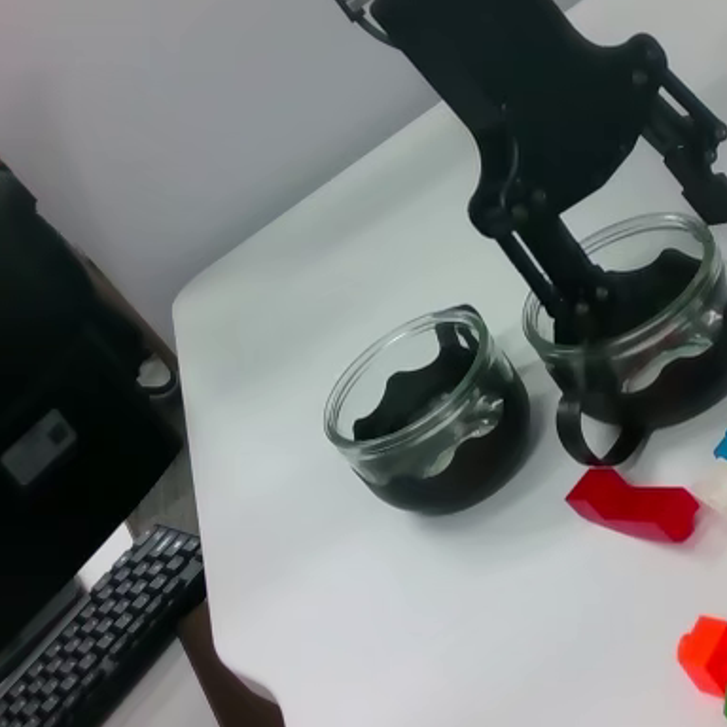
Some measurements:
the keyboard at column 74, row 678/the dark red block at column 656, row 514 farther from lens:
The keyboard
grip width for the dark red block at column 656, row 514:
0.016 m
